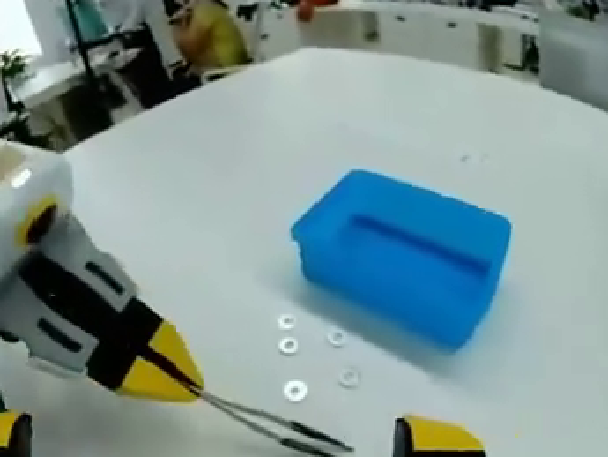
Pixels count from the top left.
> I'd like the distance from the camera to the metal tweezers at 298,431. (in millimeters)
217 millimeters.
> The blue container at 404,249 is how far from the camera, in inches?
14 inches.
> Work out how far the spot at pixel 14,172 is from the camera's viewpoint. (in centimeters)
12 centimeters.
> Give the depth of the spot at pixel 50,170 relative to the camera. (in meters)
0.13 meters.
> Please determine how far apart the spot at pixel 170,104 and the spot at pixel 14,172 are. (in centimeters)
75 centimeters.
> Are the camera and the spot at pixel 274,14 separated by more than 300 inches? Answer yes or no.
No.
